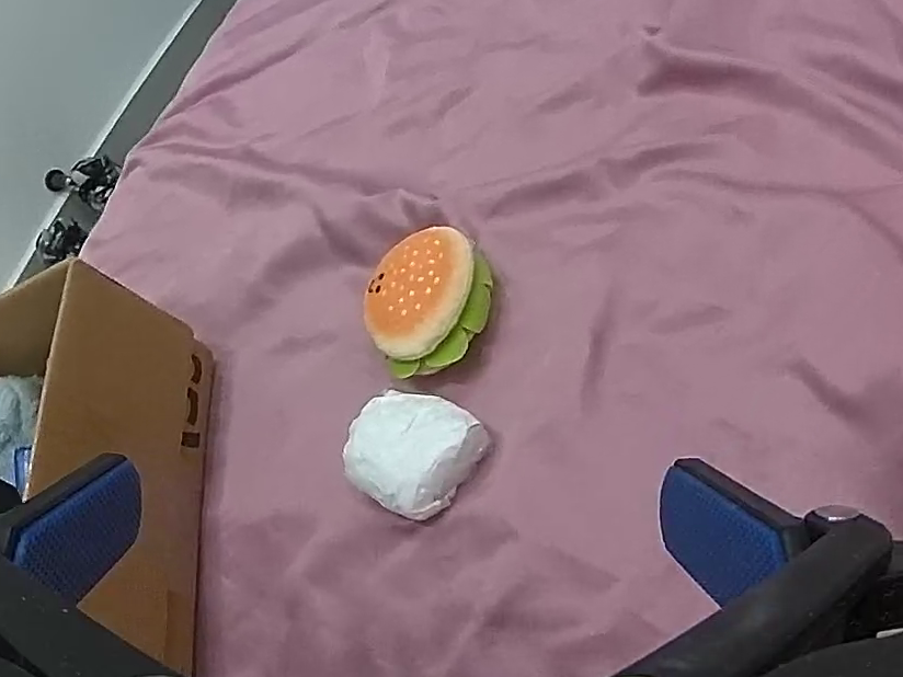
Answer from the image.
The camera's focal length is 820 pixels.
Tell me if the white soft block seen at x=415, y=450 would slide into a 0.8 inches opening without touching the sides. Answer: No.
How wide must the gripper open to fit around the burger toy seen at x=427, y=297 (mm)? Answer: Approximately 53 millimetres.
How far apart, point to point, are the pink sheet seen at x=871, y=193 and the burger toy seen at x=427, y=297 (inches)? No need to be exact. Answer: It's about 7 inches.
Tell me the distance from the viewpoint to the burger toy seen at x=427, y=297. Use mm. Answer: Approximately 306 millimetres.
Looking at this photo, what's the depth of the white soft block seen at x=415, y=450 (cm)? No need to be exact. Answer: 28 centimetres.
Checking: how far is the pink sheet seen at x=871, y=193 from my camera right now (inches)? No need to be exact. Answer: I'd estimate 10 inches.
